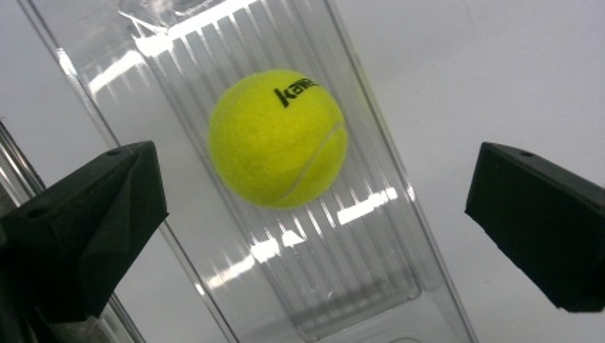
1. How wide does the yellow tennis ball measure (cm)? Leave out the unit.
6.6
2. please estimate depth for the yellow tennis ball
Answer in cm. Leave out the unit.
13.3
